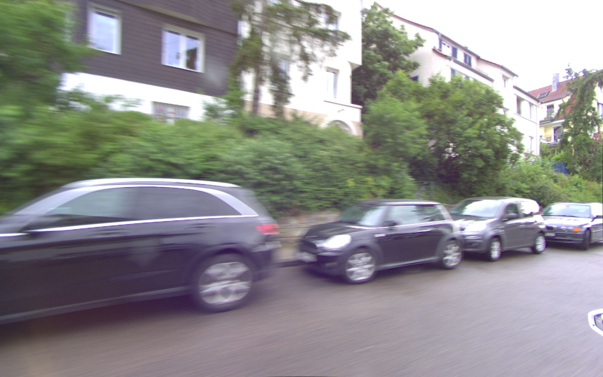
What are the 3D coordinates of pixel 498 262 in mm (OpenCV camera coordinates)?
(4510, 1596, 7169)

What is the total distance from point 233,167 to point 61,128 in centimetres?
387

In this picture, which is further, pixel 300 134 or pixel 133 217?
pixel 300 134

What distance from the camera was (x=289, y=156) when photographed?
328 inches

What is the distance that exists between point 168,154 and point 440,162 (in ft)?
45.7

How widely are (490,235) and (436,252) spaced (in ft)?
7.14

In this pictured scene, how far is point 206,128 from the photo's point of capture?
28.3 ft

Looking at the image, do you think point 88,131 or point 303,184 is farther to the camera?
point 303,184

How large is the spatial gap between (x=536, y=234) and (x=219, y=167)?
893 cm

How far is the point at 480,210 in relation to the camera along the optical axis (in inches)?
367

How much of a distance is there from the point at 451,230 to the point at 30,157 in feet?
28.2

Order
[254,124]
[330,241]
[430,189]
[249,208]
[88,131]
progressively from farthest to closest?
1. [430,189]
2. [254,124]
3. [88,131]
4. [330,241]
5. [249,208]

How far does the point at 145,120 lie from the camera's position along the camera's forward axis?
303 inches

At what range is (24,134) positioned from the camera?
18.4 ft

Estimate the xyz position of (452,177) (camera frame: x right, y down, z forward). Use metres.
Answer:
(7.69, -0.65, 16.02)

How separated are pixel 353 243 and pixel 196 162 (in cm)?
415

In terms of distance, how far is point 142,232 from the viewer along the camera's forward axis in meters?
3.43

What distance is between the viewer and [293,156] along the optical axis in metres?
9.57

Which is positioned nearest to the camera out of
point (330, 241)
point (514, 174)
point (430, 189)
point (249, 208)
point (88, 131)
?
point (249, 208)

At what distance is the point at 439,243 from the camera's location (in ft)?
20.9

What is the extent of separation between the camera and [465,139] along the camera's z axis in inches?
524

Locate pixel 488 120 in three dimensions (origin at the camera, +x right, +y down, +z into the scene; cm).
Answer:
(832, -302, 1390)

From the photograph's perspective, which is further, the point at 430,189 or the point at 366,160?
the point at 430,189
